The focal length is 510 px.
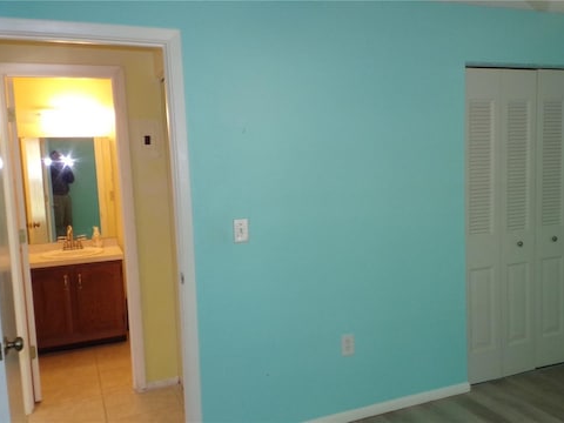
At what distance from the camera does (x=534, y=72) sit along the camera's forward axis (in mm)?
3149

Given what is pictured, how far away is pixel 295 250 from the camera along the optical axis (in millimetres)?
2669

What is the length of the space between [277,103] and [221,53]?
0.36 meters

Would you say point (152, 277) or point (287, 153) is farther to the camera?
point (152, 277)

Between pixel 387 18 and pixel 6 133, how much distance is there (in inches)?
90.5

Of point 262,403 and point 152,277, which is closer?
point 262,403

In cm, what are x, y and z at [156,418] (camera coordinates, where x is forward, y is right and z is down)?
(312, -74, 124)

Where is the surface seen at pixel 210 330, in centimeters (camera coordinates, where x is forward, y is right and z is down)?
(255, -35, 58)

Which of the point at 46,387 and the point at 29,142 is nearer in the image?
the point at 46,387

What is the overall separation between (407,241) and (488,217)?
0.63 meters

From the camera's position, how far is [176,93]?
2418mm

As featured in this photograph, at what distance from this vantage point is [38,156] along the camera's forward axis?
4.45 meters

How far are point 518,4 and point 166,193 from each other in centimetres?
250

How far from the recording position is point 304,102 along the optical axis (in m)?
2.63

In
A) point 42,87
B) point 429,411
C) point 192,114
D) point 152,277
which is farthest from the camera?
point 42,87

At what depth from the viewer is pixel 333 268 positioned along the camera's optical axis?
275 centimetres

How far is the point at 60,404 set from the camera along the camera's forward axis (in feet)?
11.0

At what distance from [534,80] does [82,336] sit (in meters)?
3.90

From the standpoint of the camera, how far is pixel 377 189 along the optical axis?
280cm

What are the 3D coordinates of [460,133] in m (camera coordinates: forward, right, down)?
(2.96, 1.05, -0.46)

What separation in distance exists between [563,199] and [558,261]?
424 millimetres

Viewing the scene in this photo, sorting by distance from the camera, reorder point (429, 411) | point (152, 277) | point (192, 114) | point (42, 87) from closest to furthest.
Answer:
point (192, 114)
point (429, 411)
point (152, 277)
point (42, 87)

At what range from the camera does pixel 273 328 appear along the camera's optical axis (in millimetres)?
2662
